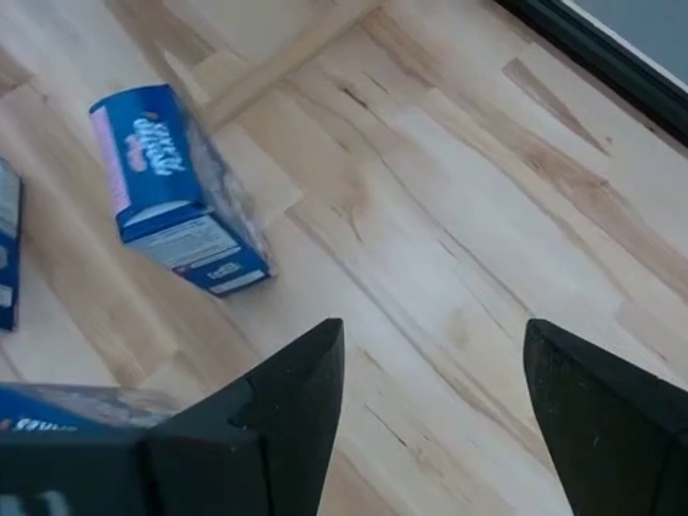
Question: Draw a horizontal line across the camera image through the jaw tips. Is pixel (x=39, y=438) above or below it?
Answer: Below.

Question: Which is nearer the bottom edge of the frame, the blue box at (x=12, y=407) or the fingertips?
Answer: The blue box at (x=12, y=407).

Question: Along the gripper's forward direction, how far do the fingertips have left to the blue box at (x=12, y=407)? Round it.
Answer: Approximately 5 centimetres.

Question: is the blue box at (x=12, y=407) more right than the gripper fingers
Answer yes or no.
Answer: No.

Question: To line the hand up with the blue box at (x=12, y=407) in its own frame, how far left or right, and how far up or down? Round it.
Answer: Left 16 centimetres, down 6 centimetres.

